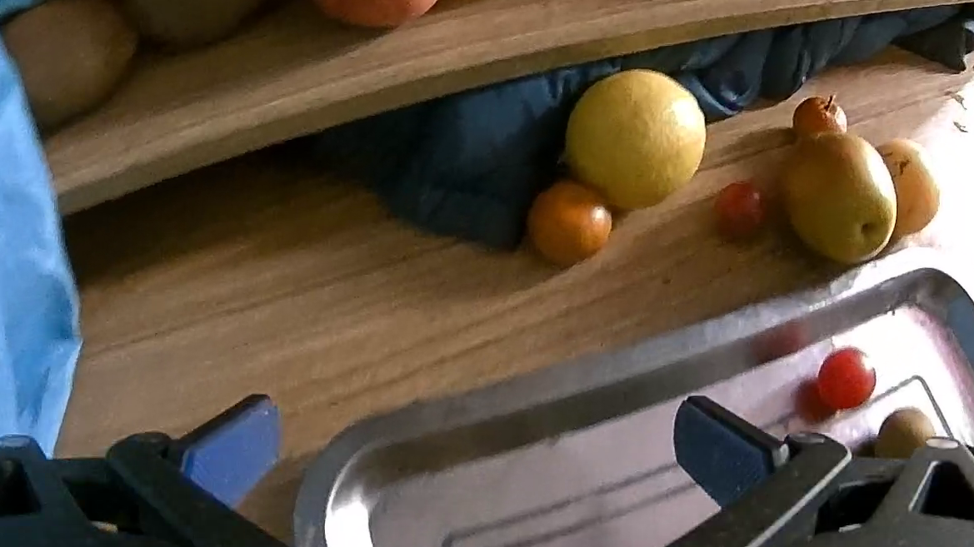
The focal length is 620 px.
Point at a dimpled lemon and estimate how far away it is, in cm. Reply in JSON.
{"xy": [636, 137], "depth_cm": 22.7}
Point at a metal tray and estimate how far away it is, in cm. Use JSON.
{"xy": [547, 468], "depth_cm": 20.0}
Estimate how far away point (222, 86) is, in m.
0.216
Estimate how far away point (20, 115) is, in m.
0.167
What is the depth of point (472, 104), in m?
0.234
